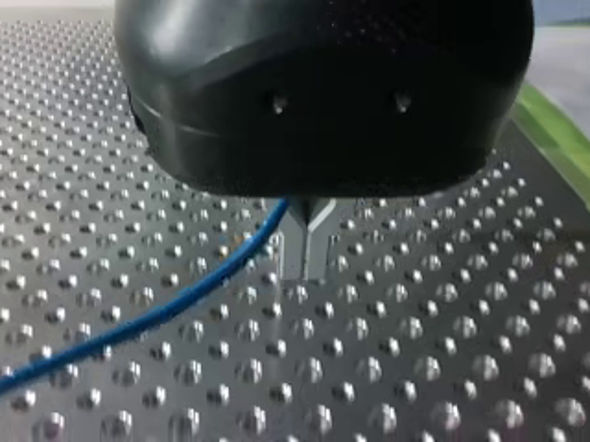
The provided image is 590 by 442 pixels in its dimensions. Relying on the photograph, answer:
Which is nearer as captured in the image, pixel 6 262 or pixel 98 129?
pixel 6 262

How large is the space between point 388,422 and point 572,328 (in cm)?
8.8

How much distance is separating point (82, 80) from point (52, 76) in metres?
0.03

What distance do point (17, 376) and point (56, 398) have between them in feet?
0.06

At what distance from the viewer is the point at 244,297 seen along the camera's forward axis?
0.22m

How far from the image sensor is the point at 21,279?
0.22m

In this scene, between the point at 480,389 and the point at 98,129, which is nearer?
the point at 480,389

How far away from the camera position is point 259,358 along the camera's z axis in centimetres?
19.0

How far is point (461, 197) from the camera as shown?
0.963 feet

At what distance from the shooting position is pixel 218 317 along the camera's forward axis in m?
0.21

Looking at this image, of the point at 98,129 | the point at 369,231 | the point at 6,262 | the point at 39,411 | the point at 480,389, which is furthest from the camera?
the point at 98,129

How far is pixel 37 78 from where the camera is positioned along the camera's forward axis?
1.365 feet

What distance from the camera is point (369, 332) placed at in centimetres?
20.4

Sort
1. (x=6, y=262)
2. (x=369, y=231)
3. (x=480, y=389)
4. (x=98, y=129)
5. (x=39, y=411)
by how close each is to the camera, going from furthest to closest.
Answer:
(x=98, y=129) → (x=369, y=231) → (x=6, y=262) → (x=480, y=389) → (x=39, y=411)

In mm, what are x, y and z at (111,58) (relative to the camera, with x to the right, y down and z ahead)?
(-154, -137, 469)

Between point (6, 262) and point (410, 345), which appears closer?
point (410, 345)

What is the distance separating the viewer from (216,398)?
175mm

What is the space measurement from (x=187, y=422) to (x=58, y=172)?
18.2 centimetres

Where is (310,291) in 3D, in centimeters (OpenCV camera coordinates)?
(0.6, 2.8, 22.2)

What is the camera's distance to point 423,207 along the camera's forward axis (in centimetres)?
28.4

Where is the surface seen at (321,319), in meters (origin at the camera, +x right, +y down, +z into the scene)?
(0.010, 0.037, 0.209)

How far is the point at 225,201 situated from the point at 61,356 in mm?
119

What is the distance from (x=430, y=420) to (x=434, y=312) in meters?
0.05
